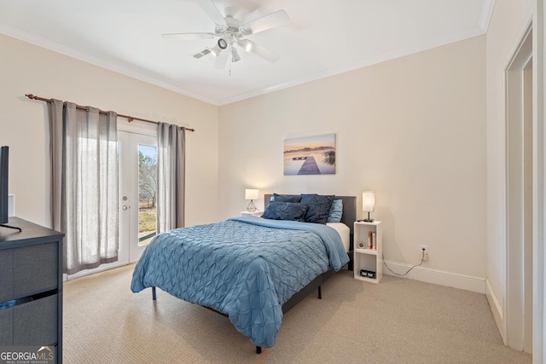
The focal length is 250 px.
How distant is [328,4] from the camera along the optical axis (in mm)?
2418

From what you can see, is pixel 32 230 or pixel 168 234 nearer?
pixel 32 230

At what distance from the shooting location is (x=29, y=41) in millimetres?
2898

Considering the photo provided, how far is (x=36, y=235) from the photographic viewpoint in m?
1.21

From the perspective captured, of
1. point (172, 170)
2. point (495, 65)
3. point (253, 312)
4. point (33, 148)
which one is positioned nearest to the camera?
point (253, 312)

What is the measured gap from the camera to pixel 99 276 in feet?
11.0

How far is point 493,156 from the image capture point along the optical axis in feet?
7.89

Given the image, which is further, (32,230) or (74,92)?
(74,92)

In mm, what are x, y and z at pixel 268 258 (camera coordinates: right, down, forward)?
(-36, 588, 1926)

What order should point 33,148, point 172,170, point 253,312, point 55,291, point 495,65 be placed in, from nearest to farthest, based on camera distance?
point 55,291
point 253,312
point 495,65
point 33,148
point 172,170

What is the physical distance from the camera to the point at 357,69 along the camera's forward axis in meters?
3.60

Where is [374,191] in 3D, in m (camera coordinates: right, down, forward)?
(1.39, 0.13, 3.46)

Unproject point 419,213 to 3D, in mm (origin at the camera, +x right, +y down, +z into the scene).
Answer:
(1834, 396, 3150)

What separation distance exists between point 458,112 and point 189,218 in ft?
14.3

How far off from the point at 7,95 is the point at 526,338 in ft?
17.3

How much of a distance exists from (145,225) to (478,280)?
4.54 metres

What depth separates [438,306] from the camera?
250cm

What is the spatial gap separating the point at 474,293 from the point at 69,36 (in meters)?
5.45

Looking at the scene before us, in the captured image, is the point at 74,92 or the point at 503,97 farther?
the point at 74,92

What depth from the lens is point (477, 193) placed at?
9.17 feet

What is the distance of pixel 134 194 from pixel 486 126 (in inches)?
185

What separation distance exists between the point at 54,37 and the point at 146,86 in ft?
4.05

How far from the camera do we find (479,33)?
278 cm
